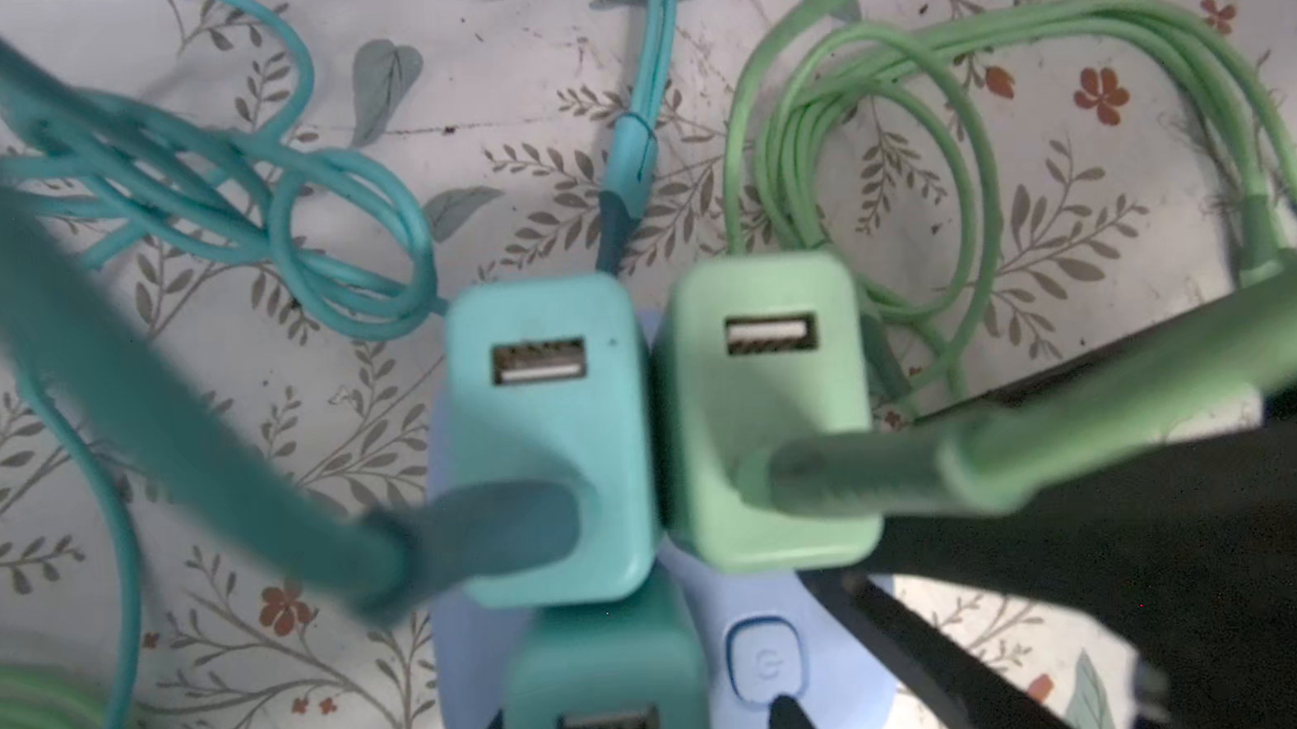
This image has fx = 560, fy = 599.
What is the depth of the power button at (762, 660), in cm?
11.3
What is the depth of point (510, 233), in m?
0.152
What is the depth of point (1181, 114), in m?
0.165
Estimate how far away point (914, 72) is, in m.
0.162
